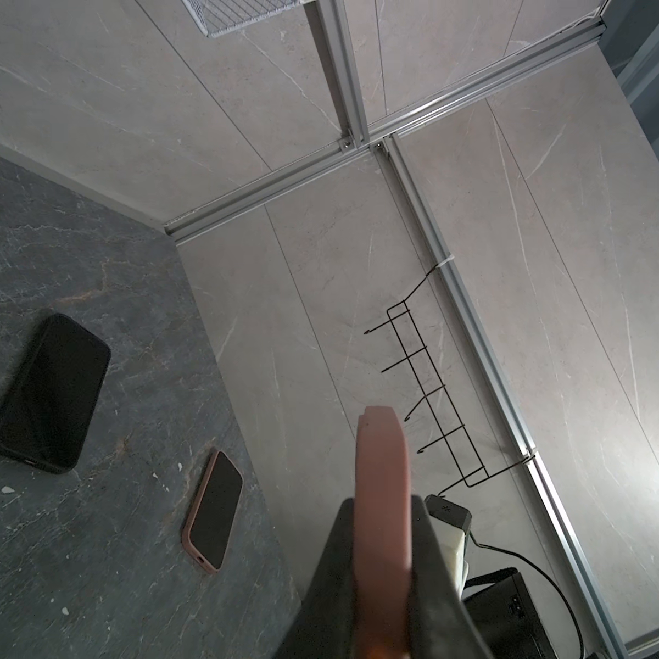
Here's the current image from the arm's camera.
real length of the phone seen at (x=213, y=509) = 5.8 inches.
